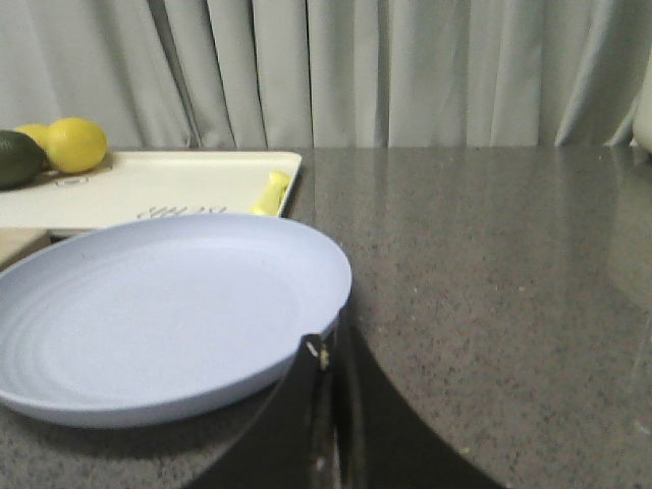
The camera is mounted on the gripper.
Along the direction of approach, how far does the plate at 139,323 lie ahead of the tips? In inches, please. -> 7.1
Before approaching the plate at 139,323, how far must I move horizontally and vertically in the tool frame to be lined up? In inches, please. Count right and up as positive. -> (-4.7, -3.7)
